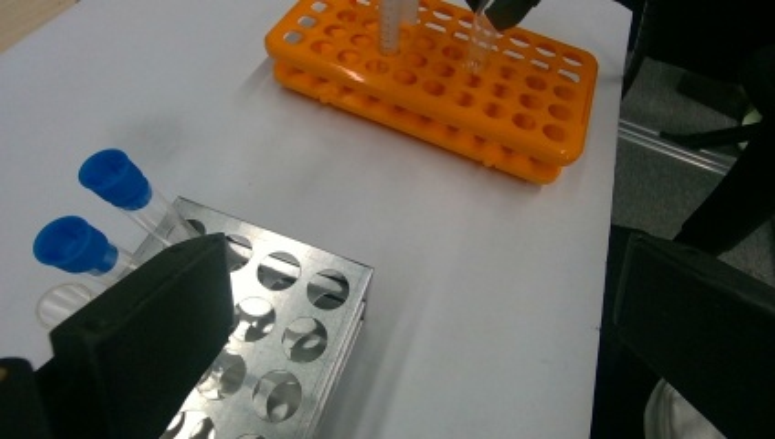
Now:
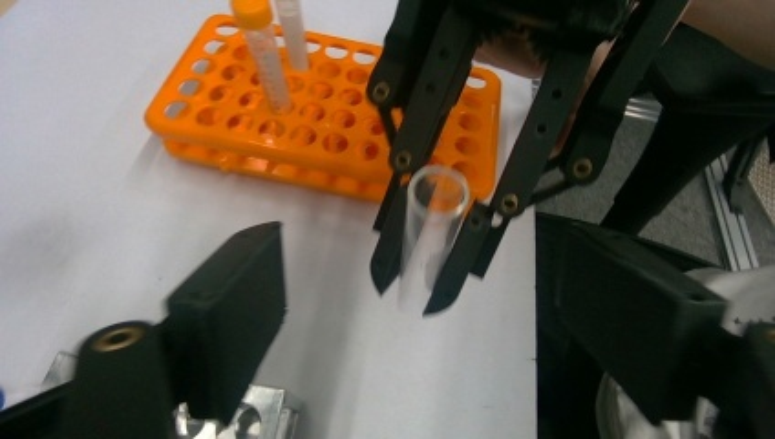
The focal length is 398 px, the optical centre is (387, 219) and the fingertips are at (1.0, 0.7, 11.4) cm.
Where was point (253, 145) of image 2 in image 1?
[359, 78]
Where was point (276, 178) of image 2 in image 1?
[369, 116]
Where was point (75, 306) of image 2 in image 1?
[174, 191]
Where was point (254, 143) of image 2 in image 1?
[360, 76]
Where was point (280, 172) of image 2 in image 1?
[374, 111]
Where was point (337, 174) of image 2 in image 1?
[430, 116]
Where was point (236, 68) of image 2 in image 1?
[350, 13]
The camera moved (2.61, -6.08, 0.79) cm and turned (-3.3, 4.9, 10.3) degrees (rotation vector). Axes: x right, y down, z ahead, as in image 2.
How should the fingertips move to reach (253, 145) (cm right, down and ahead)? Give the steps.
In image 1: (359, 78)
Lens distortion: small
With the camera's turn undone = (359, 78) rotated by (3.3, -4.9, -10.3) degrees = (296, 60)
Shift in y = 60 - 145 = -85 px
Pixels from centre = 60 - 219 = -159 px
Depth = (focal length · move down - pixels from centre · move ahead) / shift = (398 · (-6.08) - (-159) · 0.79) / (-85) = (-2419.84 - (-125.61)) / (-85) = -2294.23 / (-85) = 27.0 cm
Right of the camera = (x - centre x) · depth / focal length = (253 - 387) · 27.0 / 398 = -9.1 cm
Down from the camera = (y - centre y) · depth / focal length = (145 - 219) · 27.0 / 398 = -5.0 cm
From the fingertips = (right, down, depth) - fingertips = (-9.1, -5.0, 27.0) - (1.0, 0.7, 11.4) = (-10.1, -5.7, 15.6) cm
Would the fingertips close on that exact spot? no
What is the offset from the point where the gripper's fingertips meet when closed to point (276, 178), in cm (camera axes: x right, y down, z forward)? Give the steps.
In image 1: (369, 116)
Lens distortion: small
With the camera's turn undone = (369, 116) rotated by (3.3, -4.9, -10.3) degrees = (313, 98)
Shift in y = 98 - 178 = -80 px
Pixels from centre = 98 - 219 = -121 px
Depth = (focal length · move down - pixels from centre · move ahead) / shift = (398 · (-6.08) - (-121) · 0.79) / (-80) = (-2419.84 - (-95.59)) / (-80) = -2324.25 / (-80) = 29.1 cm
Right of the camera = (x - centre x) · depth / focal length = (276 - 387) · 29.1 / 398 = -8.1 cm
Down from the camera = (y - centre y) · depth / focal length = (178 - 219) · 29.1 / 398 = -3.0 cm
From the fingertips = (right, down, depth) - fingertips = (-8.1, -3.0, 29.1) - (1.0, 0.7, 11.4) = (-9.1, -3.7, 17.7) cm
Would the fingertips close on that exact spot? no
